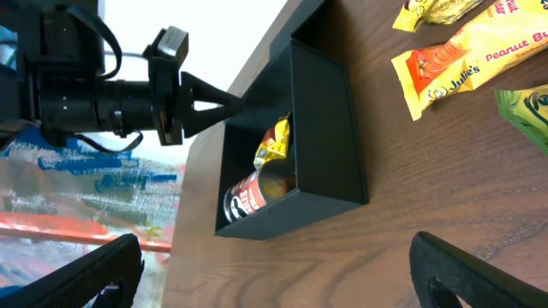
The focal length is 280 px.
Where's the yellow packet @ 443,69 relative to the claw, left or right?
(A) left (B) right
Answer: B
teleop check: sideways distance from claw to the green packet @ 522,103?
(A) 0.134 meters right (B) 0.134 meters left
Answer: A
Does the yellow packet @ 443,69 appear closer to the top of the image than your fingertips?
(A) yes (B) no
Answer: A
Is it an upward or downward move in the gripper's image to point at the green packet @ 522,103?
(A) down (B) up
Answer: B
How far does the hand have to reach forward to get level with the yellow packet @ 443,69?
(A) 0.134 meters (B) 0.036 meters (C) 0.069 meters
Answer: A
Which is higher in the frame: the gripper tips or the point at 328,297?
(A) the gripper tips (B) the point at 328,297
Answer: A
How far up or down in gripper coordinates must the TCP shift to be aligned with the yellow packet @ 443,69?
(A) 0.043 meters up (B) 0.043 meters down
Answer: A
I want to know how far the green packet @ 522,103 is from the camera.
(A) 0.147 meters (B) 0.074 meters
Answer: A
